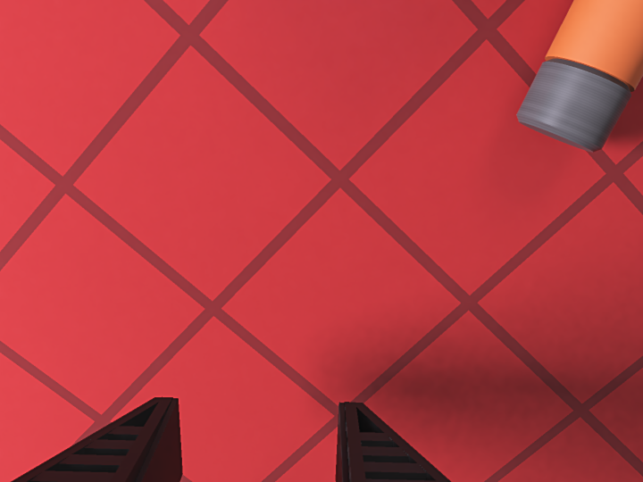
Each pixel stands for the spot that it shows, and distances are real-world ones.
Give me the direct distance from pixel (322, 416) to pixel (239, 337). Answer: Just about 2.8cm.
Give me the depth of pixel (239, 337). Answer: It's about 12.2cm away.
How far from pixel (641, 274) is pixel (224, 185)? Answer: About 9.2cm apart.
